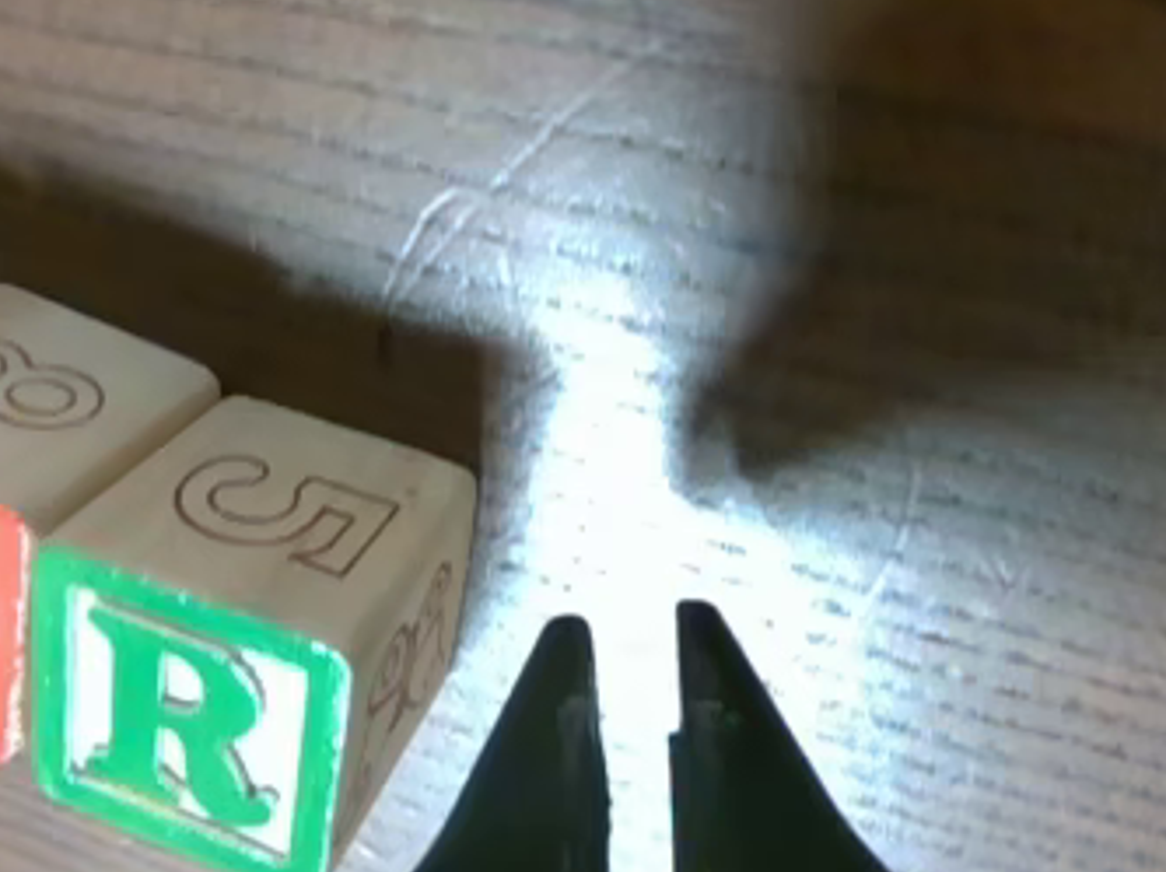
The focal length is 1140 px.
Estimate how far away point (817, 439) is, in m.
0.106
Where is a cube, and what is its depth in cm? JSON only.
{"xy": [250, 579], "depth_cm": 9.5}
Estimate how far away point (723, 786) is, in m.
0.065
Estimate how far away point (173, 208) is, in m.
0.116
